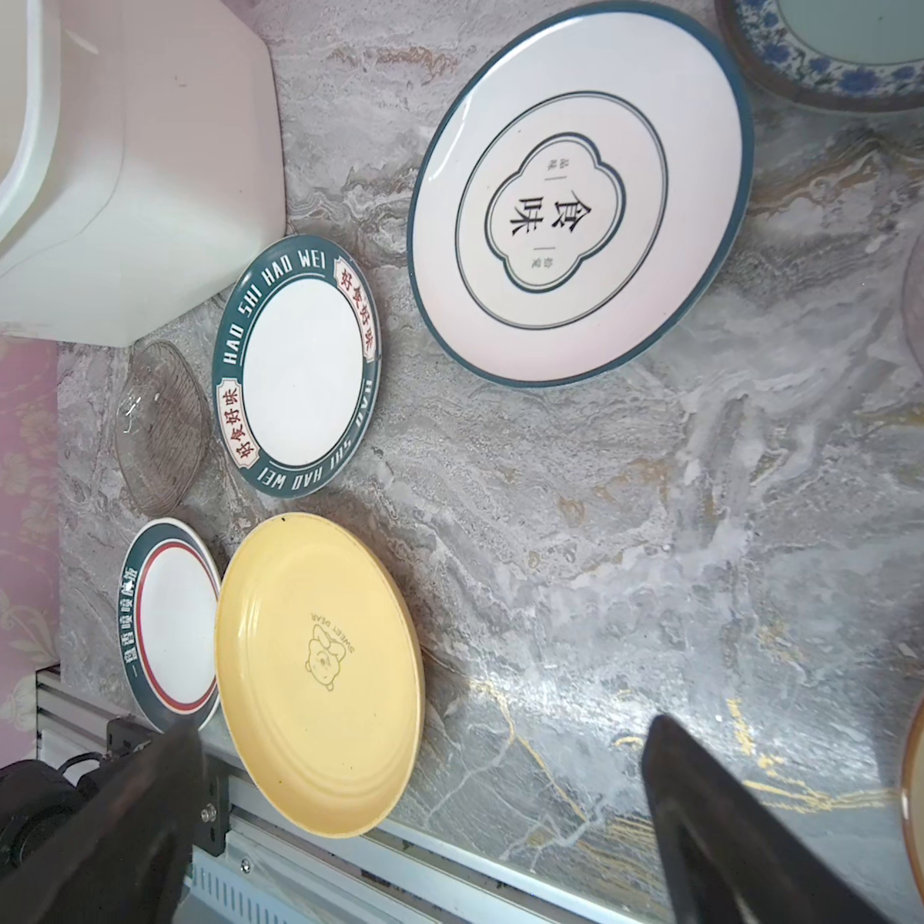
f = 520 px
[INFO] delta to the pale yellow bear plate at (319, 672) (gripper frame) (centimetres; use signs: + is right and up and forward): [-7, -22, 21]
